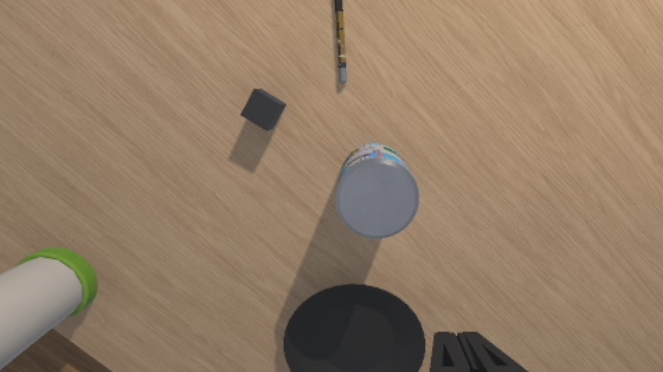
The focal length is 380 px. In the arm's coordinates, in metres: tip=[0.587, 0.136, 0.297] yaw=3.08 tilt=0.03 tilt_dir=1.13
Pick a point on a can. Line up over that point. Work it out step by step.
Can: at (375, 192)
Where the gripper would land: (393, 182)
Gap right in the picture ≈ -0.014 m
Gap up in the picture ≈ -0.009 m
Picture right, in the arm's axes = (cos(yaw), sin(yaw)) = (cos(3.08), sin(3.08)) = (-0.998, 0.062)
Picture up, in the arm's axes = (-sin(yaw), cos(yaw)) = (-0.062, -0.998)
Move = gap right × picture right + gap up × picture up = -0.014 × (-0.998, 0.062) + (-0.009) × (-0.062, -0.998) = (0.015, 0.008) m
Goal = tip + move = (0.587, 0.136) + (0.015, 0.008) = (0.602, 0.144) m
Length of the move = √(0.015² + 0.008²) = 0.017 m
Lined up to begin with (within 0.02 m)? 0.017 < 0.02, so yes
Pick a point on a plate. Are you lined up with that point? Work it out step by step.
Plate: at (355, 344)
Where the gripper would land: (393, 182)
Gap right in the picture ≈ -0.036 m
Gap up in the picture ≈ -0.242 m
Picture right, in the arm's axes = (cos(yaw), sin(yaw)) = (cos(3.08), sin(3.08)) = (-0.998, 0.062)
Picture up, in the arm's axes = (-sin(yaw), cos(yaw)) = (-0.062, -0.998)
Move = gap right × picture right + gap up × picture up = -0.036 × (-0.998, 0.062) + (-0.242) × (-0.062, -0.998) = (0.051, 0.239) m
Goal = tip + move = (0.587, 0.136) + (0.051, 0.239) = (0.638, 0.375) m
Length of the move = √(0.051² + 0.239²) = 0.244 m
Lined up (within 0.02 m)? 0.244 ≥ 0.02, so no
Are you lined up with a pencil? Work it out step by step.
Pencil: at (338, 7)
Where the gripper would land: (393, 182)
Gap right in the picture ≈ -0.050 m
Gap up in the picture ≈ 0.156 m
Picture right, in the arm's axes = (cos(yaw), sin(yaw)) = (cos(3.08), sin(3.08)) = (-0.998, 0.062)
Picture up, in the arm's axes = (-sin(yaw), cos(yaw)) = (-0.062, -0.998)
Move = gap right × picture right + gap up × picture up = -0.050 × (-0.998, 0.062) + 0.156 × (-0.062, -0.998) = (0.040, -0.159) m
Goal = tip + move = (0.587, 0.136) + (0.040, -0.159) = (0.627, -0.023) m
Length of the move = √(0.040² + (-0.159)²) = 0.164 m
Lined up (within 0.02 m)? 0.164 ≥ 0.02, so no
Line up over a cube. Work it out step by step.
Cube: at (263, 108)
Where the gripper would land: (393, 182)
Gap right in the picture ≈ -0.127 m
Gap up in the picture ≈ 0.058 m
Picture right, in the arm's axes = (cos(yaw), sin(yaw)) = (cos(3.08), sin(3.08)) = (-0.998, 0.062)
Picture up, in the arm's axes = (-sin(yaw), cos(yaw)) = (-0.062, -0.998)
Move = gap right × picture right + gap up × picture up = -0.127 × (-0.998, 0.062) + 0.058 × (-0.062, -0.998) = (0.123, -0.066) m
Goal = tip + move = (0.587, 0.136) + (0.123, -0.066) = (0.710, 0.070) m
Length of the move = √(0.123² + (-0.066)²) = 0.140 m
Lined up to begin with (within 0.02 m)? 0.140 ≥ 0.02, so no
